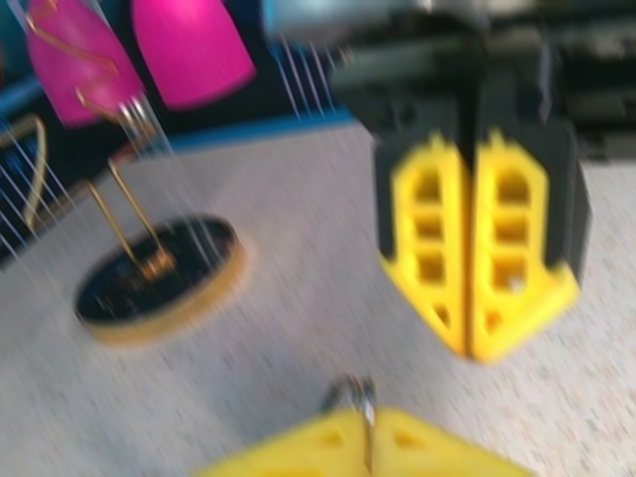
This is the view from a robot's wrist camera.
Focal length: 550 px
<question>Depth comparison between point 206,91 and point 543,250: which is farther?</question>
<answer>point 206,91</answer>
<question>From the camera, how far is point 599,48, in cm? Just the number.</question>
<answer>14.1</answer>
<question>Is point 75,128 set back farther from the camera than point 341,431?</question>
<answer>Yes</answer>
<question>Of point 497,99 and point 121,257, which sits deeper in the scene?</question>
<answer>point 121,257</answer>
